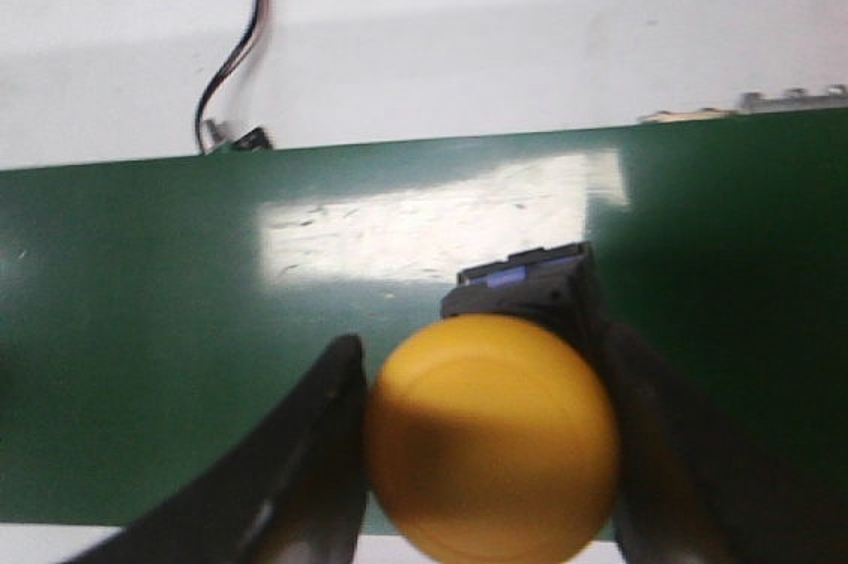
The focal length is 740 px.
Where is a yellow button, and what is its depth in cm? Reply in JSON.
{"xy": [494, 437], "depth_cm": 9.1}
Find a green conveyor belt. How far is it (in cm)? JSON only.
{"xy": [152, 341], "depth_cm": 30.2}
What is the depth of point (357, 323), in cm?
28.4
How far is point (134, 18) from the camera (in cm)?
39.5
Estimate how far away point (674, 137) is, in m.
0.263
